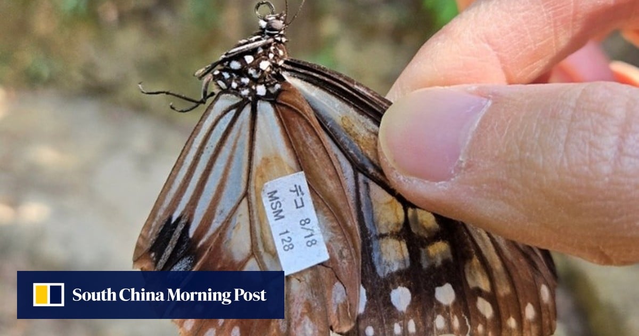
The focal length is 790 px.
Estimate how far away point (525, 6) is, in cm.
14.3
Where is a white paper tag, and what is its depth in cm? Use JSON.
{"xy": [294, 223], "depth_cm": 11.0}
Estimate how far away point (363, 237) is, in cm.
11.5
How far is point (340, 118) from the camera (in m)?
0.111
